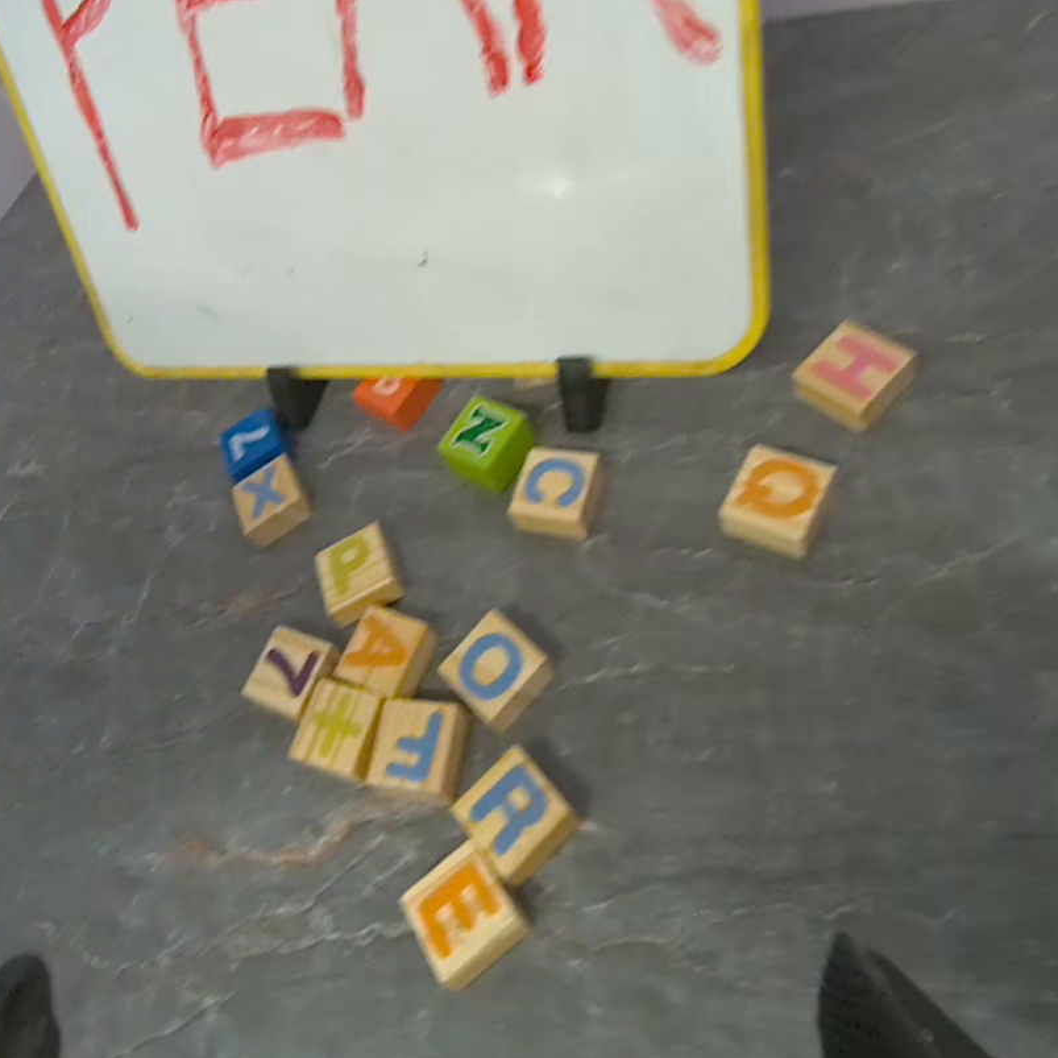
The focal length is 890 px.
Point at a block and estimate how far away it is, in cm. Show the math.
Location: (459, 907)
Endpoints: (420, 945), (505, 887)
Size in the image = sqrt((505 - 420)^2 + (945 - 887)^2) = 103 px
True size: about 3.2 cm
Distance from the camera = focal length * true size / size in the image = 890 * 3.2 / 103 = 27.7 cm
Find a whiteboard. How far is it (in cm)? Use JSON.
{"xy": [380, 55], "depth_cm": 33.5}
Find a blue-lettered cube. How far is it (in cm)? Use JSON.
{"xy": [257, 440], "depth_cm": 42.9}
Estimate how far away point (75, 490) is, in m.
0.494
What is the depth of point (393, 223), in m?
0.368
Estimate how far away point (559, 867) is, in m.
0.291
